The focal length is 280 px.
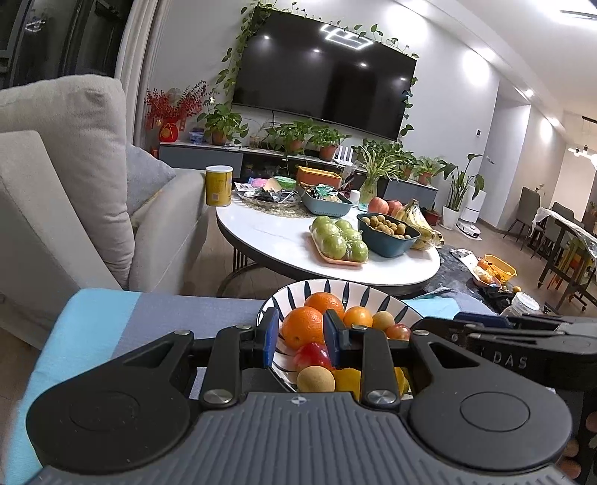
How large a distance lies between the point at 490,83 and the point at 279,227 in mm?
3758

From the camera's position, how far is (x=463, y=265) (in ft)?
3.188

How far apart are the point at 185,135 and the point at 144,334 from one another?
2246 mm

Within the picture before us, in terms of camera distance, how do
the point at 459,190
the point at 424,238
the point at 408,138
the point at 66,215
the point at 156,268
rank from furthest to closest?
the point at 459,190
the point at 408,138
the point at 424,238
the point at 156,268
the point at 66,215

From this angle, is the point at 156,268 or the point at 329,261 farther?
the point at 329,261

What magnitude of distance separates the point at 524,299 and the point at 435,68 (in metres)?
3.106

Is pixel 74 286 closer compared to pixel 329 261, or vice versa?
pixel 74 286

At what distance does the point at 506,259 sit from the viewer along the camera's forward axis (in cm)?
258.2

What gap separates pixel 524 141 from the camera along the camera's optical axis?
3.088m

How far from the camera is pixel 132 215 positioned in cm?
54.1

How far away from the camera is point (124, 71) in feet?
4.539

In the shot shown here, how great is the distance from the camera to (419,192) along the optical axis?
2682 millimetres

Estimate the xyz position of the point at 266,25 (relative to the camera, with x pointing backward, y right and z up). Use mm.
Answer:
(-1773, -264, 1871)

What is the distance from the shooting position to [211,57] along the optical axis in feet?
5.979

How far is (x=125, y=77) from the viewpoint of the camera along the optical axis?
4.634 feet

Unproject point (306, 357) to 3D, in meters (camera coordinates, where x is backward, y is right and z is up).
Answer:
(-0.201, 0.006, -0.081)

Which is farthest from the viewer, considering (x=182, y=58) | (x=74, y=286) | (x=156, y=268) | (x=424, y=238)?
(x=182, y=58)

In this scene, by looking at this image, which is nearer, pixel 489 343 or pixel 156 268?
pixel 489 343

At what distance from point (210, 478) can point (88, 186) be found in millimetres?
404

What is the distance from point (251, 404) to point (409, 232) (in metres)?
0.849

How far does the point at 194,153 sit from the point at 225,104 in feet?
1.518

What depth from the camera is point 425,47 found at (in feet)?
7.031

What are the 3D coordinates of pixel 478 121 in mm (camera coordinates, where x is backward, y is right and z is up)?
(-2742, 2291, 1639)
